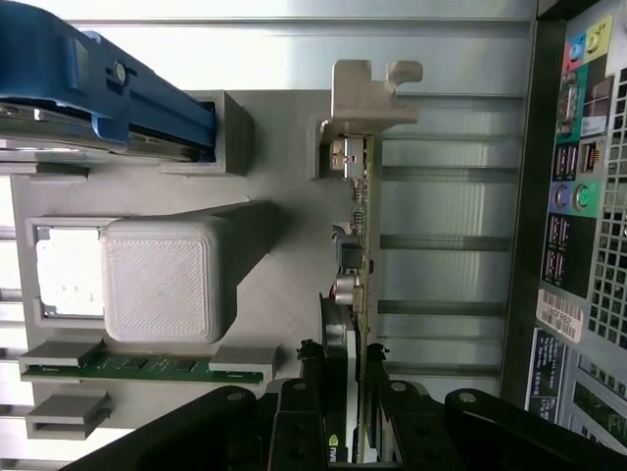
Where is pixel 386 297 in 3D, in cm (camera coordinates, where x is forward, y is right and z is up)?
(23.3, 4.5, -3.5)

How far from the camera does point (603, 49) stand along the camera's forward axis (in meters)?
0.163

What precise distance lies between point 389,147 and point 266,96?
0.245ft

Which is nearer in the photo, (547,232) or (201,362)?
(547,232)

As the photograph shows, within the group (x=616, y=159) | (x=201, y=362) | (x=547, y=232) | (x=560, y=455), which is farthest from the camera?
(x=201, y=362)

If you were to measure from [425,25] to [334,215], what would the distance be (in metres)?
0.114

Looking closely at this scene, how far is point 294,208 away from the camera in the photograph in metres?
0.223

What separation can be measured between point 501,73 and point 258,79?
0.134m

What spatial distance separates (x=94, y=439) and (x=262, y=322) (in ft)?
0.481

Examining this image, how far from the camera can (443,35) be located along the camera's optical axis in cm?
20.7

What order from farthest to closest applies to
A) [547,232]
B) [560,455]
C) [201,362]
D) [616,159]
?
[201,362], [547,232], [616,159], [560,455]

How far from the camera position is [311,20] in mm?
211

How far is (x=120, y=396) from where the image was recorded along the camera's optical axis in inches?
9.64

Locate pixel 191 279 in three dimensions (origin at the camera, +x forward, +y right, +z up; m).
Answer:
(0.084, -0.026, -0.008)

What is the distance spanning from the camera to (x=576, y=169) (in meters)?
0.178

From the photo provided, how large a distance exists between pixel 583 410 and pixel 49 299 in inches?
11.71

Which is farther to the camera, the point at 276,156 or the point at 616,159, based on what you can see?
the point at 276,156

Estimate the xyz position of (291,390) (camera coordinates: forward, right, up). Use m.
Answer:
(0.105, -0.006, -0.041)

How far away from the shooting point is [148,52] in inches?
8.62

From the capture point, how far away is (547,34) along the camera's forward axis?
19.0 cm

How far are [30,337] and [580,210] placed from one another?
12.41 inches

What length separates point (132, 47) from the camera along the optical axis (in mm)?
219

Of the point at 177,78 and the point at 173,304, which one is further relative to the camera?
the point at 177,78
